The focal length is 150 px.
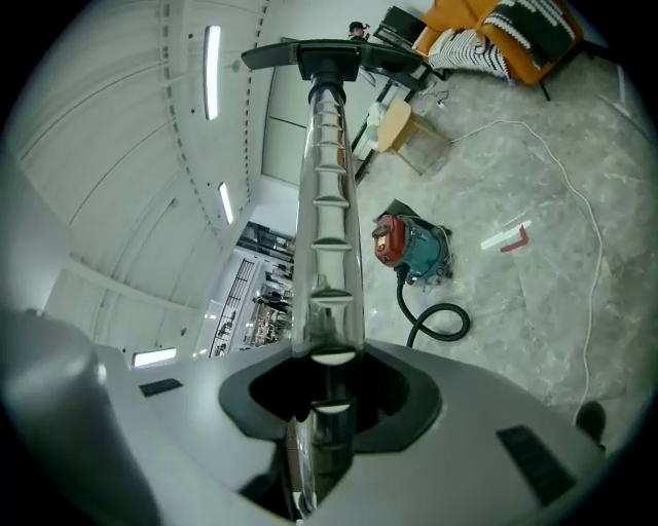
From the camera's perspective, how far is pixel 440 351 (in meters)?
0.674

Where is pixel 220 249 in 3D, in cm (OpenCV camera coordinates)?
(-302.2, -38.7, 375.6)

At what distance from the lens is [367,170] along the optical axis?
10.032 feet

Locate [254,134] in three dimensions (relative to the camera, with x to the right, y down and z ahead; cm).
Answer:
(-177.7, -301.8, 280.0)

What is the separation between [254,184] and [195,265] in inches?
114.00

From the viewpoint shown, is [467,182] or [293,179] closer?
[467,182]

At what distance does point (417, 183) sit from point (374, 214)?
2.651 ft

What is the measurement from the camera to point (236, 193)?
11.808ft

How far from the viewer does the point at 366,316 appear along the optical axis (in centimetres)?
149.7

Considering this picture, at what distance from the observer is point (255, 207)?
4.986 m

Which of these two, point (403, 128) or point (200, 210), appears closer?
point (403, 128)

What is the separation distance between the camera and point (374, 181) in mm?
2456

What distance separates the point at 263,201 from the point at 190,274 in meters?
3.291

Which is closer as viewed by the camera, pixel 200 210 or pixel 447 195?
pixel 447 195

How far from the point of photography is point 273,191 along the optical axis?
4.409 metres

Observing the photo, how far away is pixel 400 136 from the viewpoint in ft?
3.290

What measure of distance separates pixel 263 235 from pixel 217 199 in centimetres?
440.7

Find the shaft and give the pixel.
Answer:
(329, 227)
